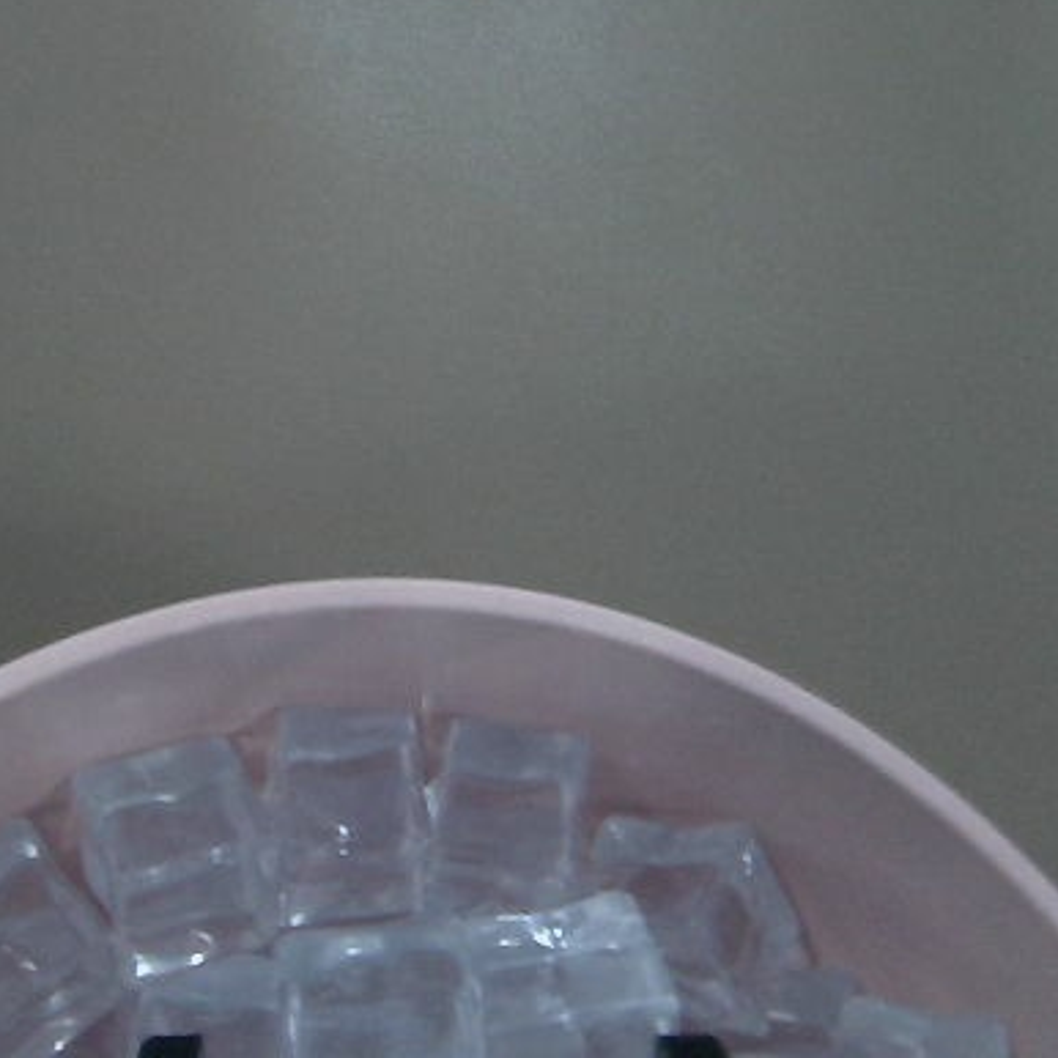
The estimated depth of the ice from the camera is 16.8 cm.
Side to side, the width of the ice is about 2.0 cm.
